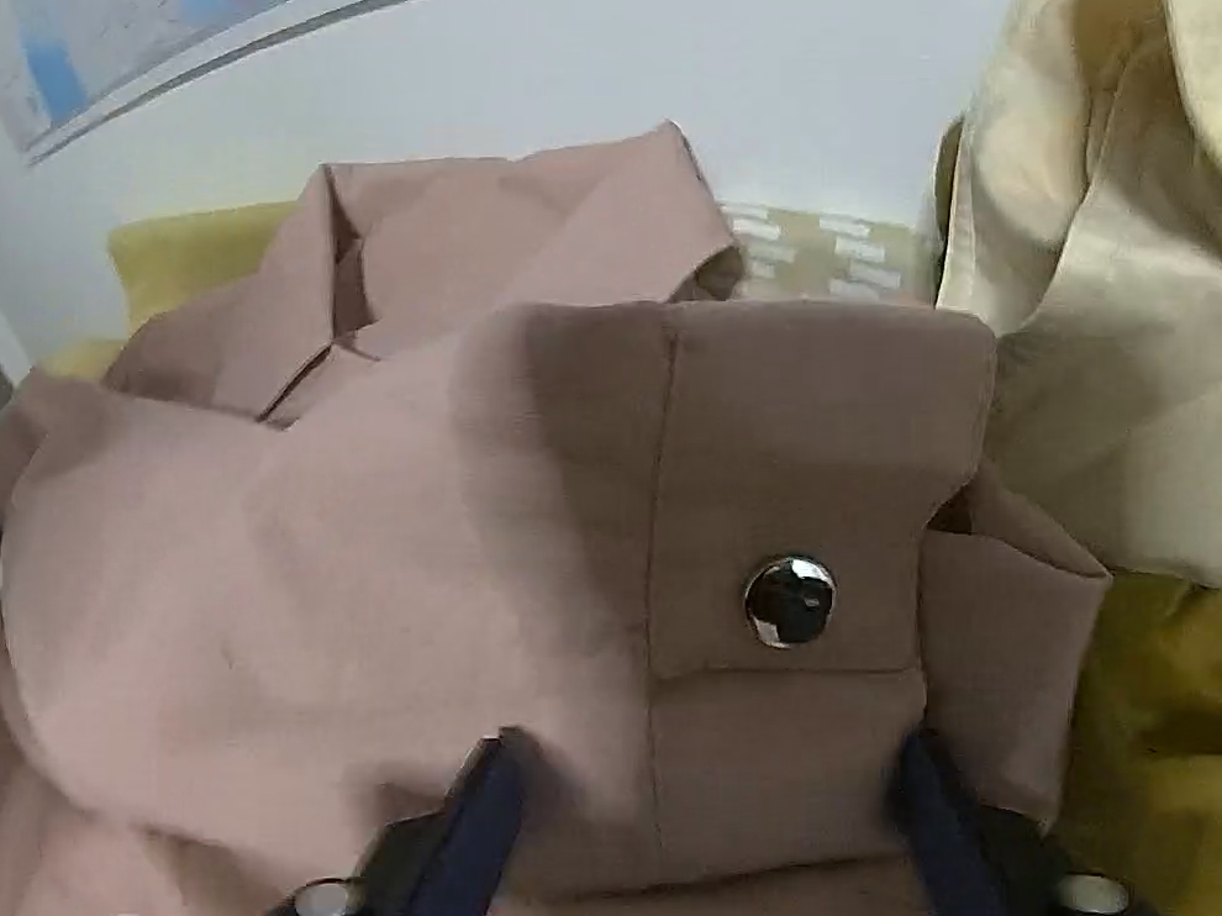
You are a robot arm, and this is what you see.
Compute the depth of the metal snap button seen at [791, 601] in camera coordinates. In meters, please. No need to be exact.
about 0.11 m
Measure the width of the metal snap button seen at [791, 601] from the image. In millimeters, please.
about 13 mm
